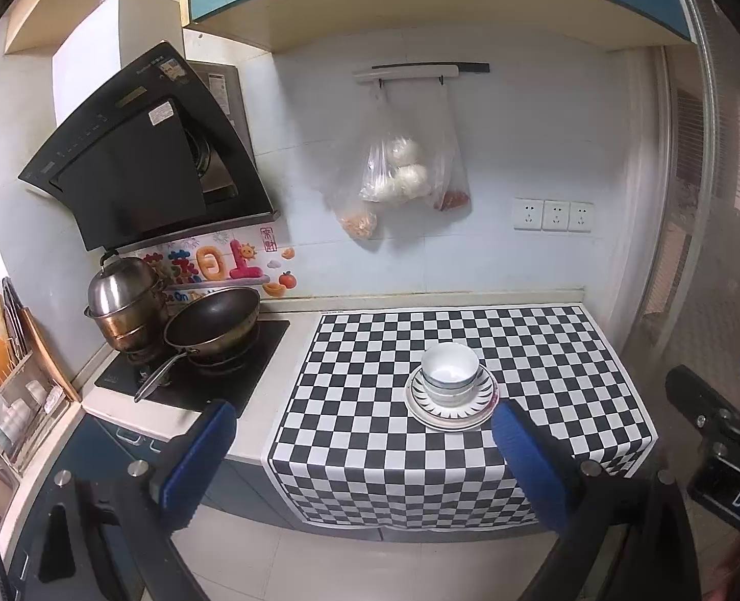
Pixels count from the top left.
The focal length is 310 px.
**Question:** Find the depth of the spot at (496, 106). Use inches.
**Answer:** 27 inches

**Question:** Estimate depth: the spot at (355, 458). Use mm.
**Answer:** 597 millimetres

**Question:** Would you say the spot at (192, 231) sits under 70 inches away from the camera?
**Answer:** yes

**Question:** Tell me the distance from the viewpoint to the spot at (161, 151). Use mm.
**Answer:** 586 millimetres

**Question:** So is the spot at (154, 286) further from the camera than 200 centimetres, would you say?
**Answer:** no

